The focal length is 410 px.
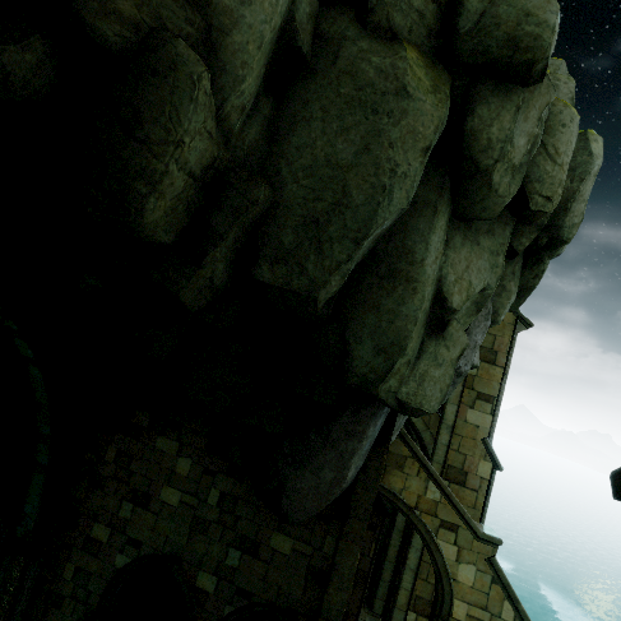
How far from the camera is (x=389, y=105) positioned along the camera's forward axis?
292 inches

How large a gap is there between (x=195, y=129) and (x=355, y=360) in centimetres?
581

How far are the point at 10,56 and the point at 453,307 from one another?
8.81 m

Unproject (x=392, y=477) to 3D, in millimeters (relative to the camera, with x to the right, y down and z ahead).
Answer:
(2738, 5686, 14547)

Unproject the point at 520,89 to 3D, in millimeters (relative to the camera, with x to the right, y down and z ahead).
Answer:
(4212, -4458, 8338)

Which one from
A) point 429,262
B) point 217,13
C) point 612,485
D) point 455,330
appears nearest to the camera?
point 612,485

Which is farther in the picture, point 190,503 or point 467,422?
point 467,422

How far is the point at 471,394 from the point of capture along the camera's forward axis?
18741 mm

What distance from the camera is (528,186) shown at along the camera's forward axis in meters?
9.79

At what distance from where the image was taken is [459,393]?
18716mm

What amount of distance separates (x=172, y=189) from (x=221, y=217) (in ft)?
3.69

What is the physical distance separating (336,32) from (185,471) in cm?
1105

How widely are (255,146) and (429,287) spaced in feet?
15.2

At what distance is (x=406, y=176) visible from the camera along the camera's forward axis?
301 inches

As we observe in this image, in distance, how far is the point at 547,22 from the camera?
7758mm

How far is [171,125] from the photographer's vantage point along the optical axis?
519 cm

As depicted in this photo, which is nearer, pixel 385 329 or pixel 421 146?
pixel 421 146

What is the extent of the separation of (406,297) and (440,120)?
11.6ft

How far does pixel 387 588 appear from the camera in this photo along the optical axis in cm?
2184

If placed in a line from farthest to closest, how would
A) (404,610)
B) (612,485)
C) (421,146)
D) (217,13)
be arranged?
(404,610)
(421,146)
(217,13)
(612,485)

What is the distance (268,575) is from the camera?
10.7 metres

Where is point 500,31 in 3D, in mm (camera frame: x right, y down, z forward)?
(3648, -5404, 7903)

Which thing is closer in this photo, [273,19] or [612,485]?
[612,485]
